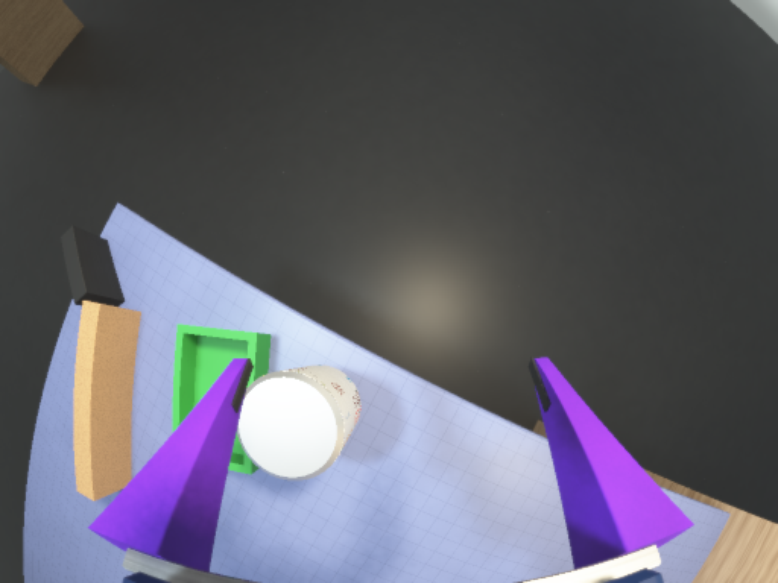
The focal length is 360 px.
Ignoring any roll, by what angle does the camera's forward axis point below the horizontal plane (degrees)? about 81°
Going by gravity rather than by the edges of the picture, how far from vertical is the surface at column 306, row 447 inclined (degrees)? about 90°
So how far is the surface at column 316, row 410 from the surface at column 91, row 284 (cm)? about 28.7 centimeters
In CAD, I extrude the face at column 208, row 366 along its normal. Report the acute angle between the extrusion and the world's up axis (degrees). about 0°
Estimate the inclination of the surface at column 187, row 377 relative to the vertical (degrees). about 3°
